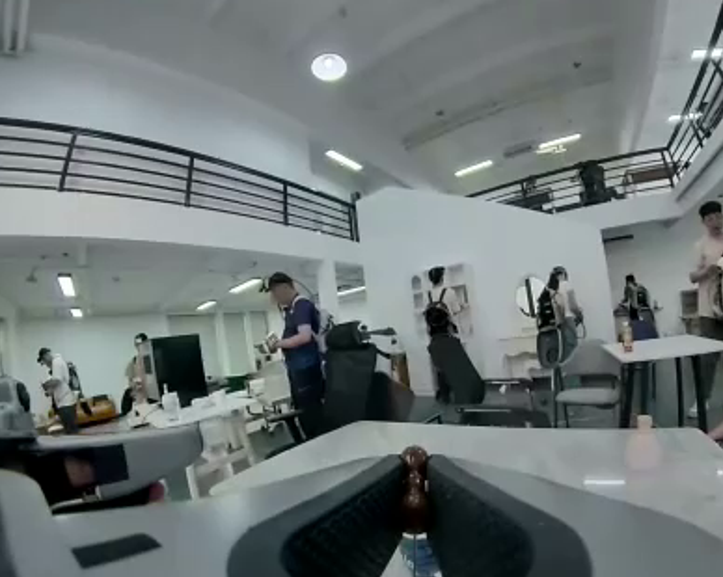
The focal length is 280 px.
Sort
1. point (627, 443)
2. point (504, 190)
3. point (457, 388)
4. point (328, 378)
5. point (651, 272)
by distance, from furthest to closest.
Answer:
point (504, 190) → point (651, 272) → point (328, 378) → point (457, 388) → point (627, 443)

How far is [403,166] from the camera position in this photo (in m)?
7.178

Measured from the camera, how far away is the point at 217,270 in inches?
191.30

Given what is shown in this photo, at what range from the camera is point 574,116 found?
5.063 metres

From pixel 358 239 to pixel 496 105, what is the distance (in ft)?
14.447

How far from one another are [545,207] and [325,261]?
4.202 m

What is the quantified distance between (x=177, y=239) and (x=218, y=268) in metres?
1.366

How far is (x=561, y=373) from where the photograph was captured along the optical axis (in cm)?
170.1

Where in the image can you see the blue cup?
(420, 557)

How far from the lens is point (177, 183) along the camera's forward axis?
11.783ft

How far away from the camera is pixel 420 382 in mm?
4091

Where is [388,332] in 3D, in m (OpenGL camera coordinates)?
(0.433, -0.715, -4.565)

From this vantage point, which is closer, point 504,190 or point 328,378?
point 328,378

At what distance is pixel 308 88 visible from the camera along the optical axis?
5063mm

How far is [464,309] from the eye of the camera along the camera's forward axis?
3775 mm

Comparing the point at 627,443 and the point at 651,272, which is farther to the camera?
the point at 651,272

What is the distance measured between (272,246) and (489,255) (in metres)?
3.166

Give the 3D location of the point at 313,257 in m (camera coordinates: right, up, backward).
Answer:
(-0.792, 0.513, -4.778)
